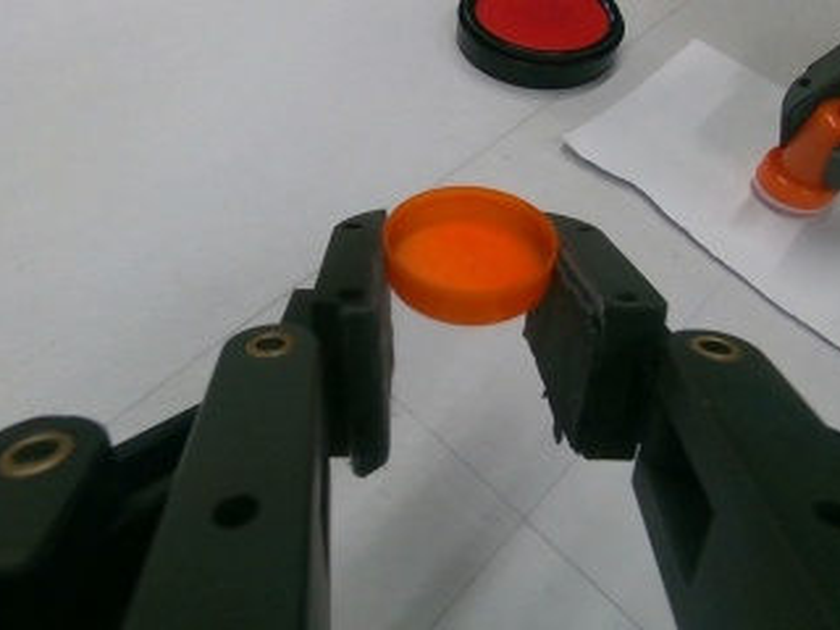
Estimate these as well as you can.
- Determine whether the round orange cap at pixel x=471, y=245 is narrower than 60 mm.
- yes
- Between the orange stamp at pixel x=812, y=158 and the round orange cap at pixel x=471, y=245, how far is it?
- My estimate is 144 mm.
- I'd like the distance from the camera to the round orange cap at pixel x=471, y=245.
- That's 103 mm.
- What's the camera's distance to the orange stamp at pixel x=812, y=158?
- Looks like 180 mm.
